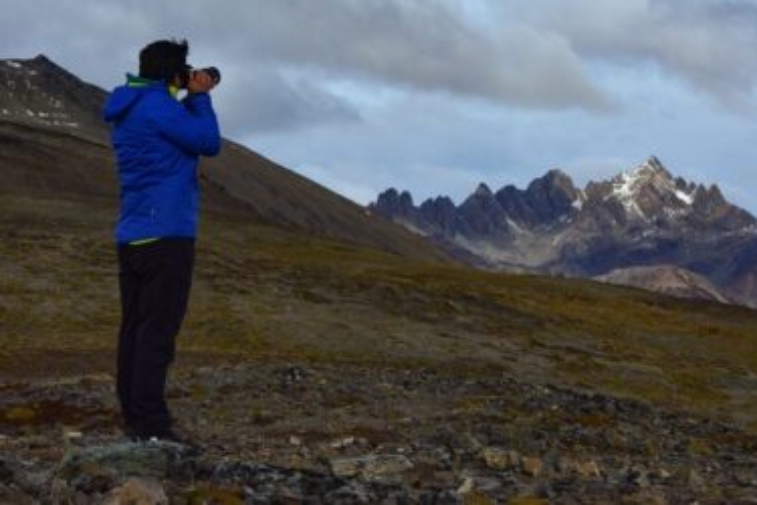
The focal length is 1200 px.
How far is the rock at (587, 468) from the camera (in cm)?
1645.3
